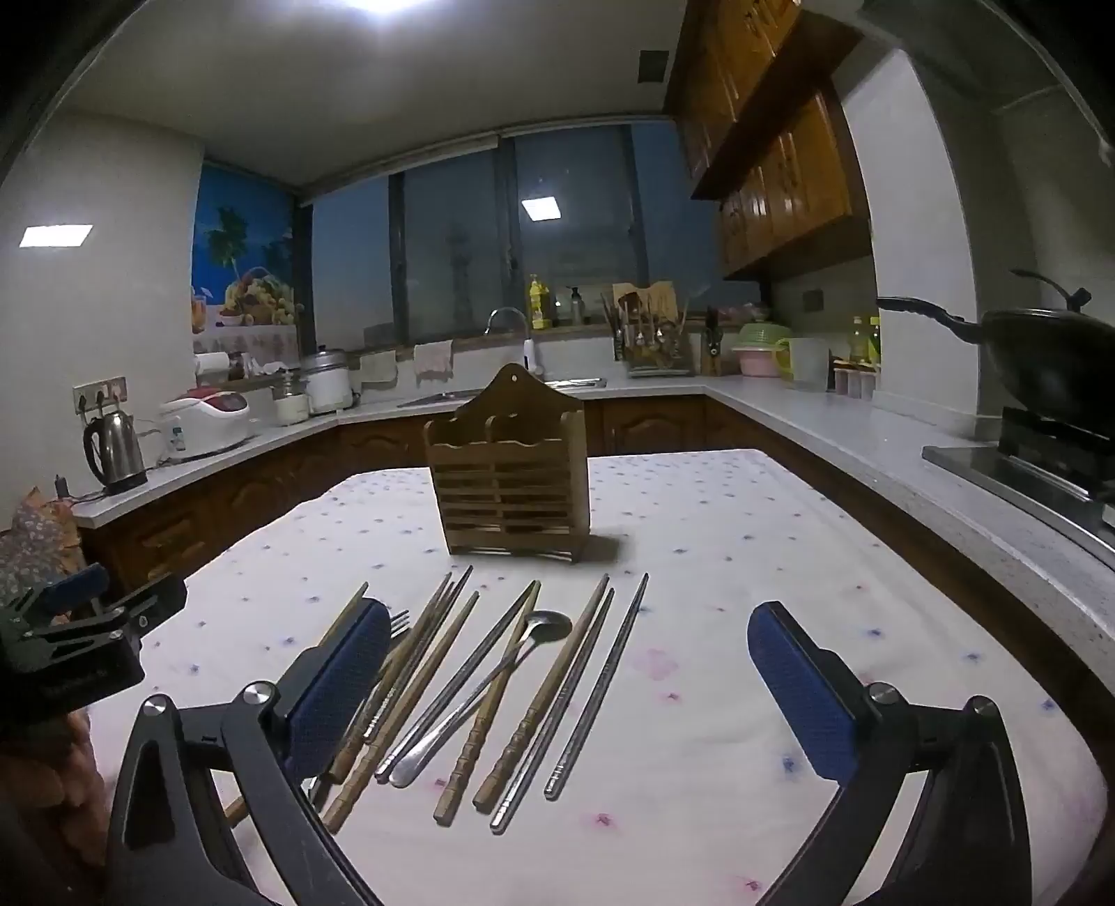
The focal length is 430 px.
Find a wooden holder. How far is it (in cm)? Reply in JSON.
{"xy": [509, 461], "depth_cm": 39.1}
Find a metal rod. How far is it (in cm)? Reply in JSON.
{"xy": [555, 785], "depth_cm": 17.0}
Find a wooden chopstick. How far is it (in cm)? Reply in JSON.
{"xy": [458, 781], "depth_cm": 17.0}
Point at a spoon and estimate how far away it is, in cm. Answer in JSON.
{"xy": [543, 627], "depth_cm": 30.4}
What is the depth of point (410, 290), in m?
2.11
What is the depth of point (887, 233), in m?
0.62
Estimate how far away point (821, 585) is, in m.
0.30
